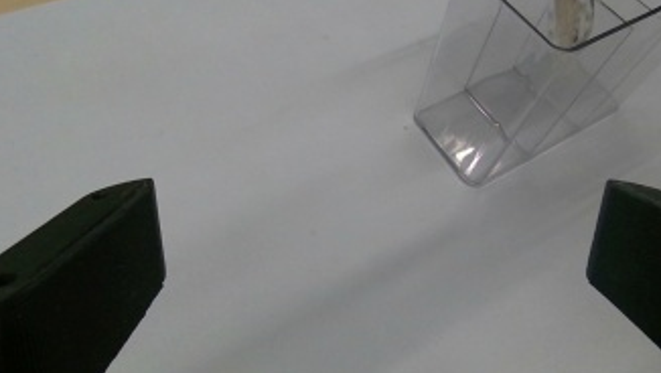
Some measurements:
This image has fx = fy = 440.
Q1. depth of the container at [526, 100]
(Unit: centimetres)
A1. Maybe 18.1 centimetres.

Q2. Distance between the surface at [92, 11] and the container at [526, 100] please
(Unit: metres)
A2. About 0.275 metres apart.

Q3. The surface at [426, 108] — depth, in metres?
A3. Its depth is about 0.247 metres.

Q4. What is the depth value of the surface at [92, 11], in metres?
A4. Close to 0.294 metres.

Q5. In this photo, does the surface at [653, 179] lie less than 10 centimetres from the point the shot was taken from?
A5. Nope.

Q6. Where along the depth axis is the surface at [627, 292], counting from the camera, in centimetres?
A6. It's 8.2 centimetres away.

